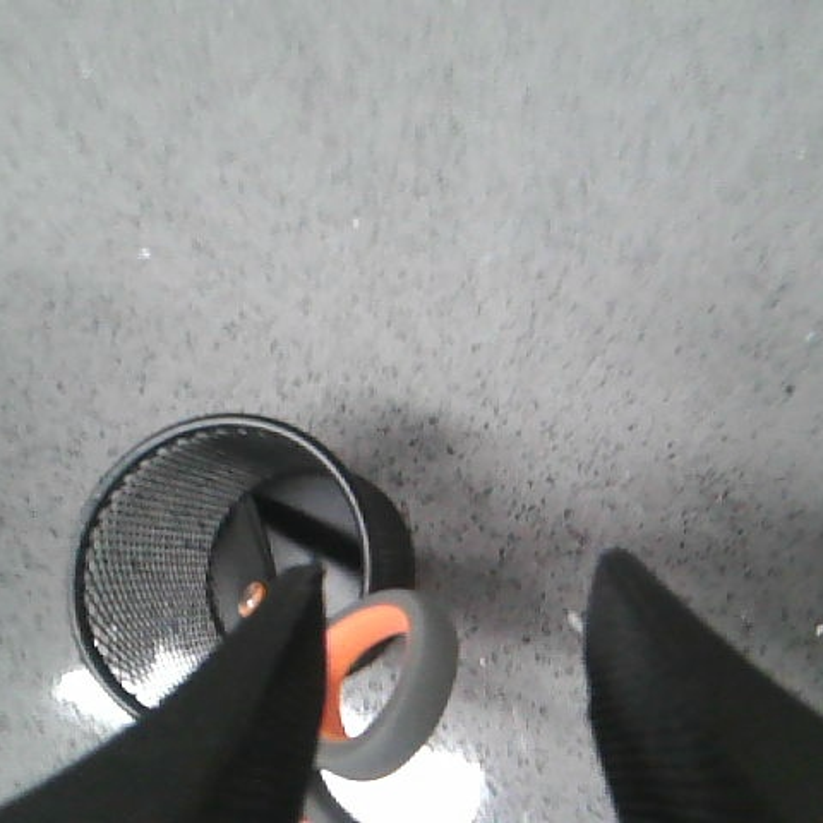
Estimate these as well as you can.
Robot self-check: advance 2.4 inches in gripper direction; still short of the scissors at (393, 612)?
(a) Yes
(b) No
(b) No
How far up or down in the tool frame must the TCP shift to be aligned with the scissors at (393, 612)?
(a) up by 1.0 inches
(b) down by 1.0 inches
(b) down by 1.0 inches
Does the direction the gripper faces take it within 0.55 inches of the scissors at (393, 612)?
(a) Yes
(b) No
(b) No
